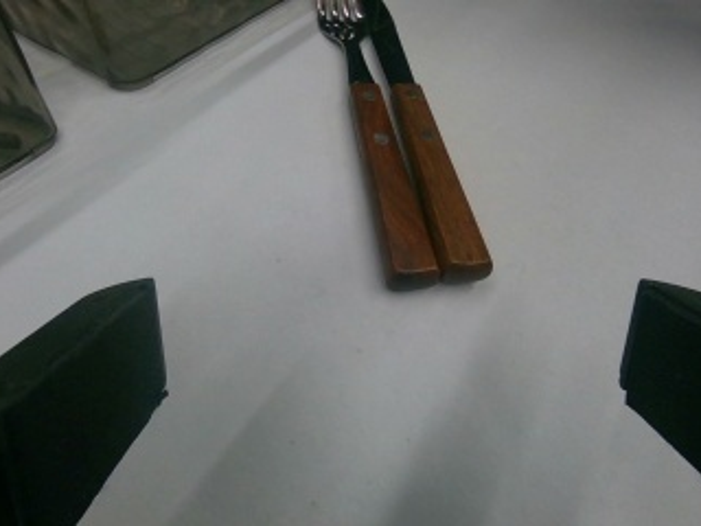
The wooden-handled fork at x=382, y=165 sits 0.168 m from the camera.
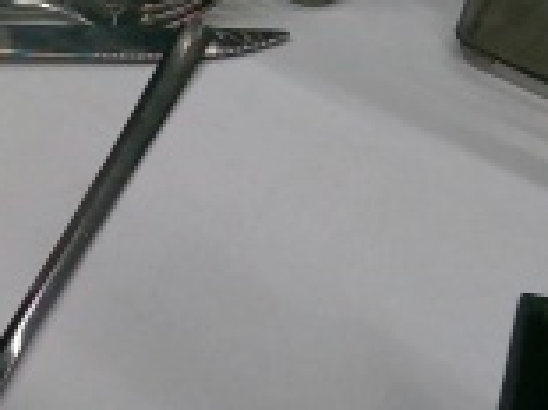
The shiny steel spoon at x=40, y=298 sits 0.158 m from the camera.
